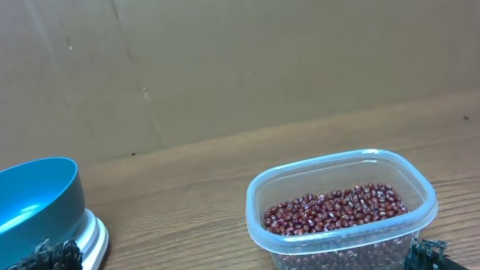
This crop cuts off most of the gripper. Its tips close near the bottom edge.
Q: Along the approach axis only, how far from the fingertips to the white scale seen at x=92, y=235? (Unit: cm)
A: 22.3 centimeters.
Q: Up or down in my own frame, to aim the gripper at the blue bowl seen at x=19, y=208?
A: Down.
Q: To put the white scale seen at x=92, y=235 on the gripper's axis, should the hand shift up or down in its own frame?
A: Down.
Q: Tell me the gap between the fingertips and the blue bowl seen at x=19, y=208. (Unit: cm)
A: 43.9 centimeters.
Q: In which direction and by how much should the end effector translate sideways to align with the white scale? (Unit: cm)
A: Left 17.6 centimeters.
